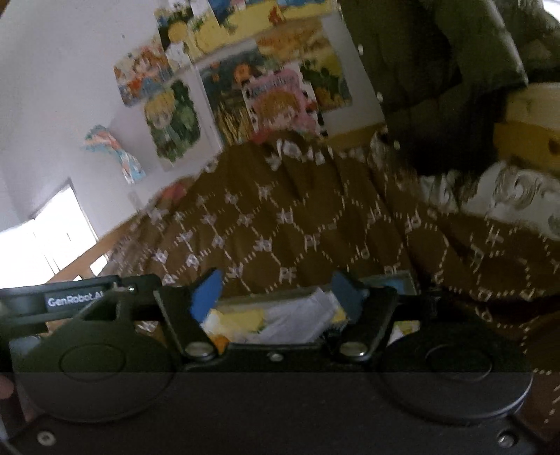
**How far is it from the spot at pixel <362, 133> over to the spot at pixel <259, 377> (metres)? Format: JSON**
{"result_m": 0.902}

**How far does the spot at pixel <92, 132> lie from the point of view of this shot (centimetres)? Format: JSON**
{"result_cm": 94.8}

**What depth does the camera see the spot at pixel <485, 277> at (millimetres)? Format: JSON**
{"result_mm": 228}

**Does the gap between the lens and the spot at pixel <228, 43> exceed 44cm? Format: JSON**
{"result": true}

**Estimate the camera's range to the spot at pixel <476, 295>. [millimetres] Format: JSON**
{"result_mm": 221}

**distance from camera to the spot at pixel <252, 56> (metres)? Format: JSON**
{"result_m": 0.798}

